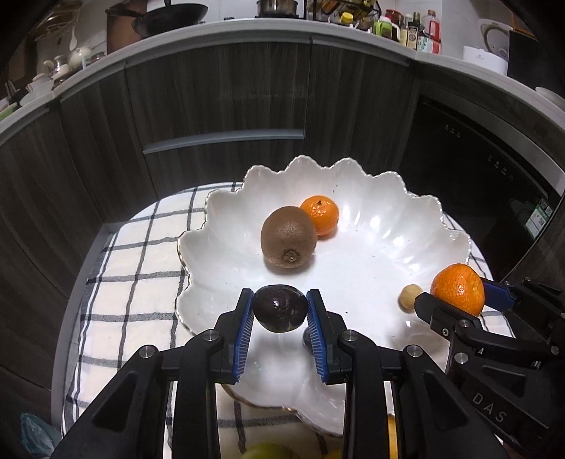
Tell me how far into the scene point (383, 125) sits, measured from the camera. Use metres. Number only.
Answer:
0.654
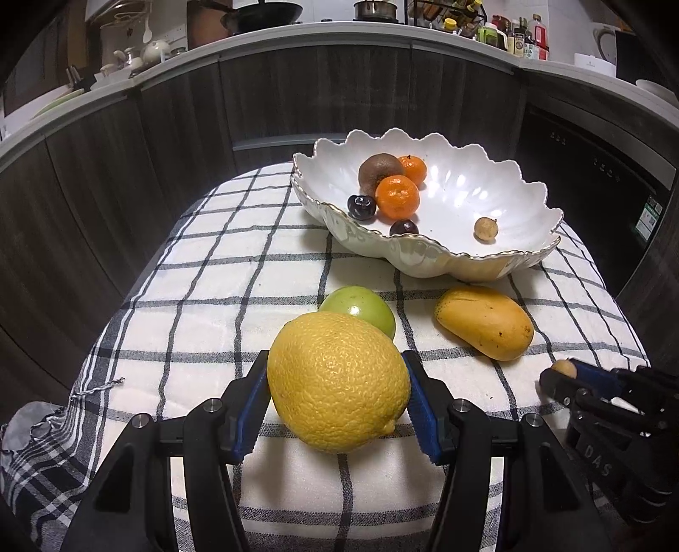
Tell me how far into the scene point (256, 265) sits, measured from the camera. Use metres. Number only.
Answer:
0.230
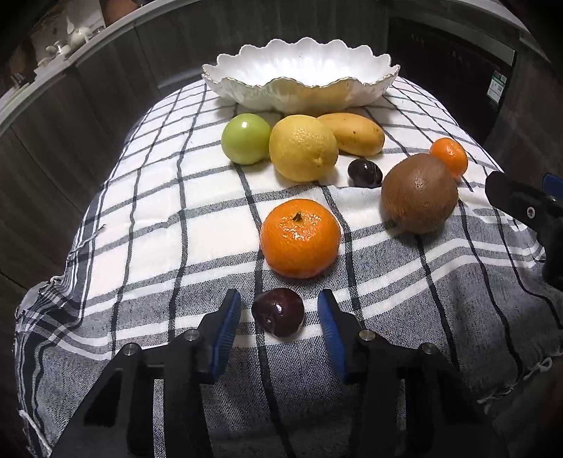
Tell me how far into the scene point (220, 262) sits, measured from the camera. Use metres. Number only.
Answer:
0.148
